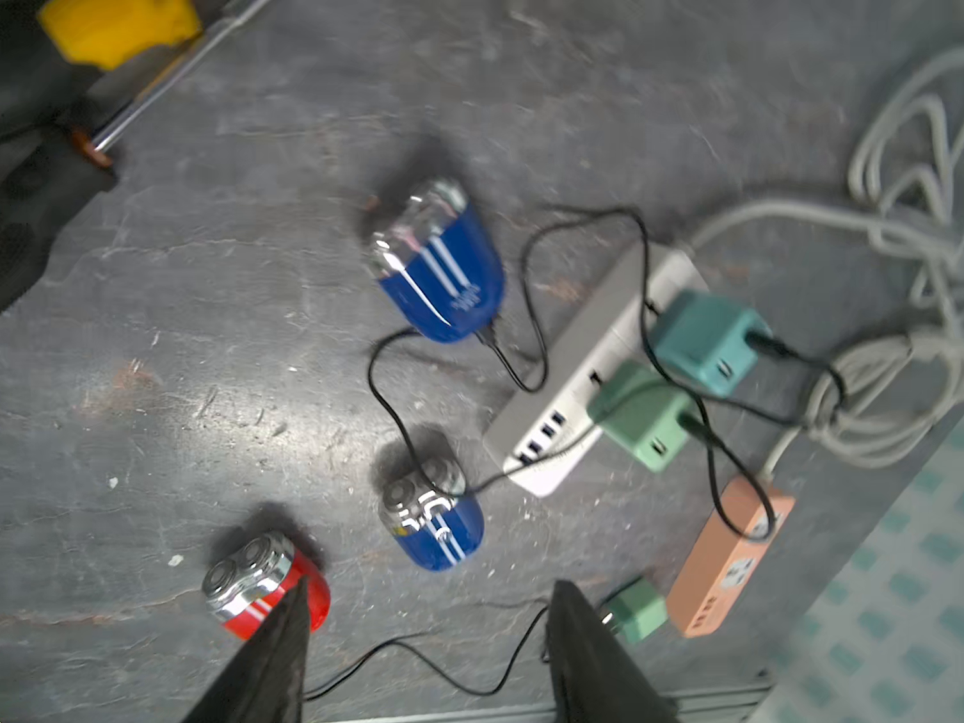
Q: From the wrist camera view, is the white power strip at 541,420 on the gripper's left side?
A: nope
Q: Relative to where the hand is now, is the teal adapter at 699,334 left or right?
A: right
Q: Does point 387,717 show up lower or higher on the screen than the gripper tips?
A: lower
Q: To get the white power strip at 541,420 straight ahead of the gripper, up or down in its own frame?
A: down
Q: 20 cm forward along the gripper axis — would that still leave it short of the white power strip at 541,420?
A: nope
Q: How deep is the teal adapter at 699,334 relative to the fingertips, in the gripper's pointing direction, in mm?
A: 147
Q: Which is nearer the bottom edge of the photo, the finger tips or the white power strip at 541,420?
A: the finger tips
